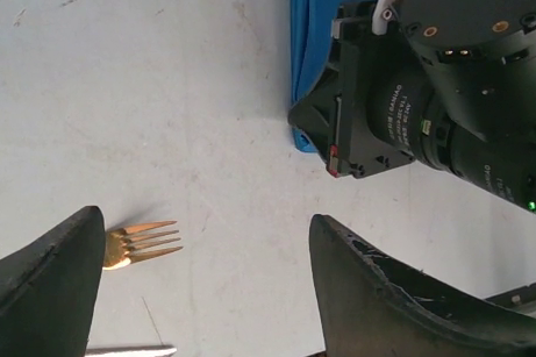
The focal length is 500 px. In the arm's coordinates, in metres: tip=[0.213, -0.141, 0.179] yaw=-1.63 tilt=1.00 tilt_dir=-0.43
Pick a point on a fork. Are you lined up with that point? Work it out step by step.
Fork: at (129, 241)
Spot straight below the gripper: (65, 202)
Gap right in the picture ~ 0.040 m
Gap up in the picture ~ -0.026 m
Picture right, in the arm's axes = (cos(yaw), sin(yaw)) = (cos(-1.63), sin(-1.63)) = (-0.059, -0.998)
Picture up, in the arm's axes = (-sin(yaw), cos(yaw)) = (0.998, -0.059)
Move = gap right * picture right + gap up * picture up = 0.040 * (-0.059, -0.998) + (-0.026) * (0.998, -0.059) = (-0.028, -0.038) m
New position = tip + move = (0.213, -0.141) + (-0.028, -0.038) = (0.185, -0.179) m
Length of the move = sqrt((-0.028)**2 + (-0.038)**2) = 0.047 m
Lined up (within 0.02 m)? 0.047 >= 0.02, so no
